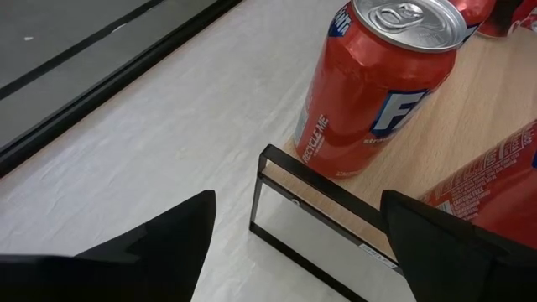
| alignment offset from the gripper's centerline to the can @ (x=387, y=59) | right by 41 millimeters and up by 53 millimeters |
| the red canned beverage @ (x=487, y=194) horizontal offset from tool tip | right by 97 millimeters |
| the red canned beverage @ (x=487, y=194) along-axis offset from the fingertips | 22 millimeters |
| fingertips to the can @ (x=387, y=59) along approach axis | 29 millimeters |
